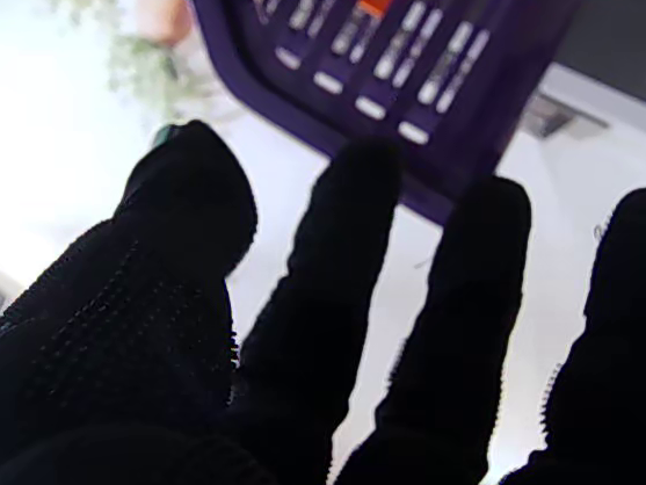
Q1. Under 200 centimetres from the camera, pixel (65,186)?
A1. yes

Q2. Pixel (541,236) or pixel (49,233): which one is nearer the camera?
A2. Should be pixel (541,236).

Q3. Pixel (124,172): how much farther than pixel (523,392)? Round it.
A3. 21 centimetres more distance.

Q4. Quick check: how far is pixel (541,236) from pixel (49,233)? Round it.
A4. The distance is about 69 centimetres.

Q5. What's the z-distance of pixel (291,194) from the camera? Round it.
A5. Its depth is about 80 centimetres.

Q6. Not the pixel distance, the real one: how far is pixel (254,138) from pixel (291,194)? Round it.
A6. Straight line: 9 centimetres.

